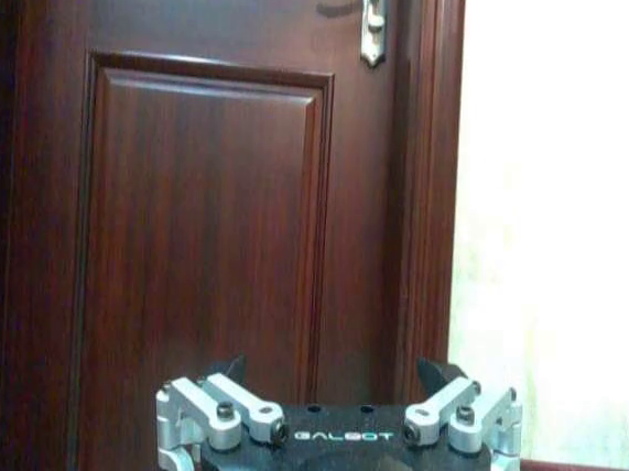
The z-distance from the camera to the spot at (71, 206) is 615 millimeters.
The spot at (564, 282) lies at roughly 544 millimeters from the camera.
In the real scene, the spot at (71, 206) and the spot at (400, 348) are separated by 578 millimeters, point to point.
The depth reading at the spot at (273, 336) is 629 millimeters.
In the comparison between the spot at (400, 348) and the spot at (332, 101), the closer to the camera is the spot at (400, 348).
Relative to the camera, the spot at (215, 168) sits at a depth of 628 millimeters.
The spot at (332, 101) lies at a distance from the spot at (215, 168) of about 223 millimeters.
